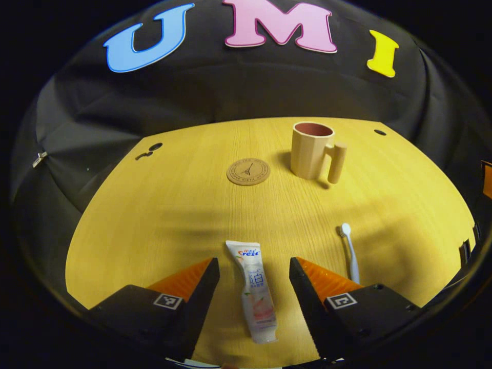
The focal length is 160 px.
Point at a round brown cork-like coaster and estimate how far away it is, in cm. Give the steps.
Pixel: (248, 172)
Endpoints: (227, 171), (269, 171)
Size in pixels = 269 − 227 = 42 px
Real size ≈ 9.2 cm
Distance from the camera = focal length × real size / size in pixels = 160 × 9.2 / 42 = 35.0 cm
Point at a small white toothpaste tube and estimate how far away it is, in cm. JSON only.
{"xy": [244, 250], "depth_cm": 19.4}
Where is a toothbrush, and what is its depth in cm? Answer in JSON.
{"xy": [344, 229], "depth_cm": 20.6}
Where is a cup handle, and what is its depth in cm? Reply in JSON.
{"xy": [335, 150], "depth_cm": 22.1}
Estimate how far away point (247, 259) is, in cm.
18.3
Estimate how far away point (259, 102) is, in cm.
49.3
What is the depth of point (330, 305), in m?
0.06
